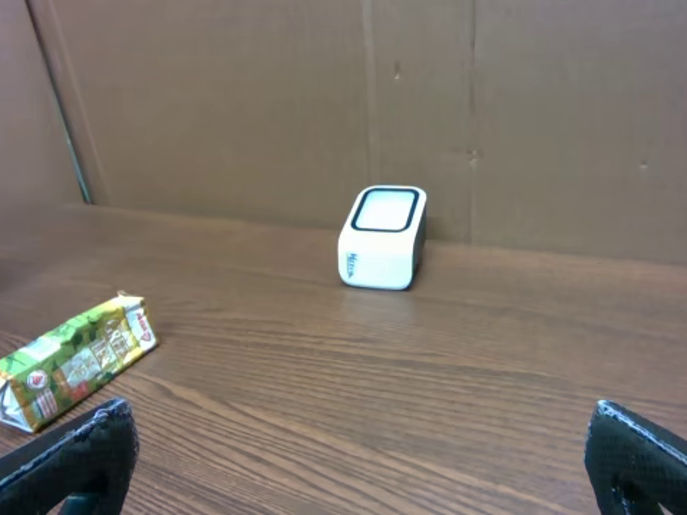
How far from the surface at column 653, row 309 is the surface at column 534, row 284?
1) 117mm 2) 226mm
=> 1) 117mm
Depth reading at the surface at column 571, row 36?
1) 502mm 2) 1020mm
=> 1) 502mm
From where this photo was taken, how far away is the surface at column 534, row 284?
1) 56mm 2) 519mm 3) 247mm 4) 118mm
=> 2) 519mm
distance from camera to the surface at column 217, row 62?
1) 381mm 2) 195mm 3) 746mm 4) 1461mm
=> 3) 746mm
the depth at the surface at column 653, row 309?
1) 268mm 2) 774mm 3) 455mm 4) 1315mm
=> 3) 455mm
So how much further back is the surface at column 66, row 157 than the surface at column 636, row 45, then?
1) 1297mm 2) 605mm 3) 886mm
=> 2) 605mm
